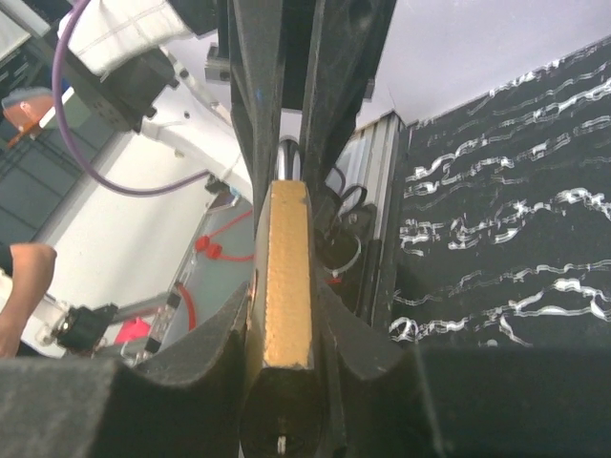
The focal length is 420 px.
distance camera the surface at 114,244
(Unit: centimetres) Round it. 222 centimetres
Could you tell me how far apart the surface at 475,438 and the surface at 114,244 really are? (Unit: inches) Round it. 96 inches
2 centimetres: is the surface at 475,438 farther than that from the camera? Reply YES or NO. YES
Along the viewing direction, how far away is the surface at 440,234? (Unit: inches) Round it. 21 inches
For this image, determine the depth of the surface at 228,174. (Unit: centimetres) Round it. 49 centimetres
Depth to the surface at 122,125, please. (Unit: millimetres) 448 millimetres
